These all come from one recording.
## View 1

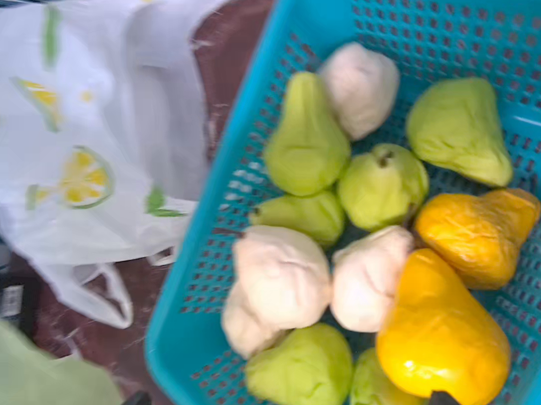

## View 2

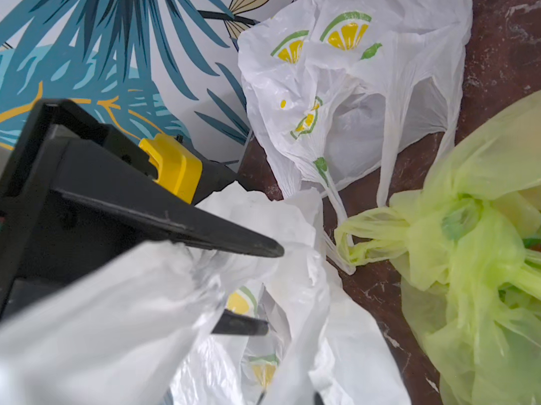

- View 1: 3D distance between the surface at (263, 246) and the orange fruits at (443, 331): 13 cm.
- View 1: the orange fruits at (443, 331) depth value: 19 cm.
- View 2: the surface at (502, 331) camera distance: 17 cm.
